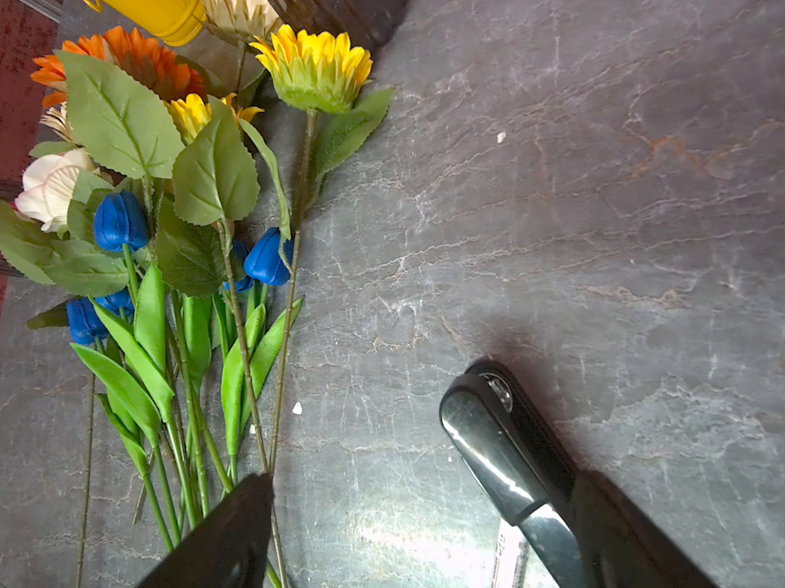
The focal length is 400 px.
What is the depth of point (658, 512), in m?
0.21
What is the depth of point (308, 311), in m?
0.32
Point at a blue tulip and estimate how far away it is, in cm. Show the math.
Pixel: (117, 223)
Edge pixels: (111, 194), (124, 245)
Span in the image = √((124 − 111)² + (245 − 194)²) = 53 px
Real span ≈ 3.8 cm
Depth = focal length × real span ÷ span in the image = 400 × 3.8 ÷ 53 = 28.7 cm
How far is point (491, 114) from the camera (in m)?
0.28
